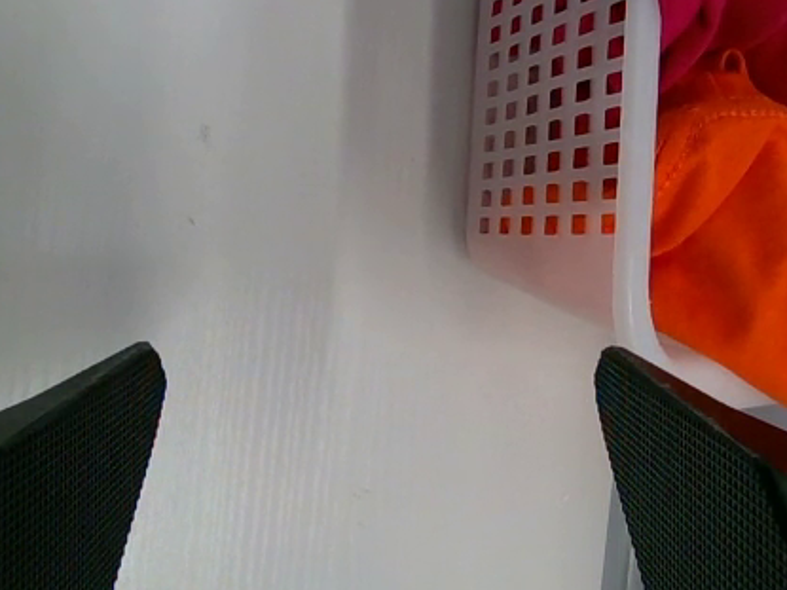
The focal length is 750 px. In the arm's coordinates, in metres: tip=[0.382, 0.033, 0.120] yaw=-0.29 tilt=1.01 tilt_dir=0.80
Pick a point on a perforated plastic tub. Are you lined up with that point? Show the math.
Perforated plastic tub: pixel (567, 19)
Going straight down, the gripper lands at: (180, 319)
Offset right in the picture ≈ 0.101 m
Offset up in the picture ≈ 0.097 m
Picture right, in the arm's axes = (cos(yaw), sin(yaw)) = (cos(-0.29), sin(-0.29)) = (0.958, -0.286)
Picture up, in the arm's axes = (-sin(yaw), cos(yaw)) = (0.286, 0.958)
Move = offset right × picture right + offset up × picture up = 0.101 × (0.958, -0.286) + 0.097 × (0.286, 0.958) = (0.124, 0.064) m
Goal = tip + move = (0.382, 0.033) + (0.124, 0.064) = (0.506, 0.097) m
Length of the move = √(0.124² + 0.064²) = 0.140 m
Lined up (within 0.02 m)? 0.140 ≥ 0.02, so no
